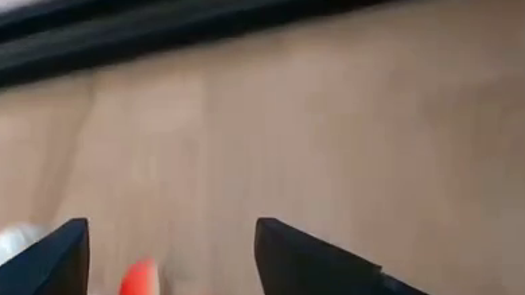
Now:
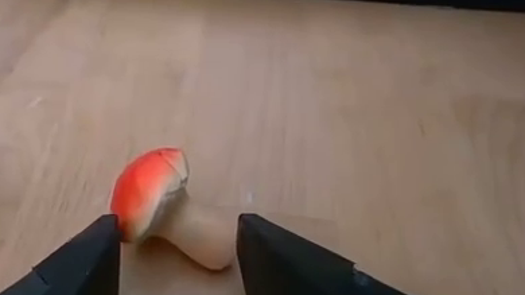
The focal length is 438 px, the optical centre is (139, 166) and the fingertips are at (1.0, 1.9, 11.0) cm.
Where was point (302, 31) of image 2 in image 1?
[285, 61]
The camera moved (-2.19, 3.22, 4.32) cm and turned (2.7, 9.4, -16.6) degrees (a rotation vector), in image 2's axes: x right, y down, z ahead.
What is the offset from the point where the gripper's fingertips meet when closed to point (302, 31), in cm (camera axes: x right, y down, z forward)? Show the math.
In image 1: (285, 61)
Lens distortion: small
Corrected for the turn = (285, 61) rotated by (-2.7, -9.4, 16.6) degrees = (228, 120)
Shift in y = 120 - 31 = 89 px
Pixels from centre = 120 - 166 = -46 px
Depth = (focal length * move down - pixels from centre * move ahead) / shift = (438 * 3.22 - (-46) * 4.32) / 89 = (1410.36 - (-198.72)) / 89 = 1609.08 / 89 = 18.1 cm
Right of the camera = (x - centre x) * depth / focal length = (302 - 139) * 18.1 / 438 = 6.7 cm
Down from the camera = (y - centre y) * depth / focal length = (31 - 166) * 18.1 / 438 = -5.6 cm
Offset = (right, down, depth) - fingertips = (6.7, -5.6, 18.1) - (1.0, 1.9, 11.0) = (5.7, -7.5, 7.1) cm
If I closed now, would that point be between the fingertips? no
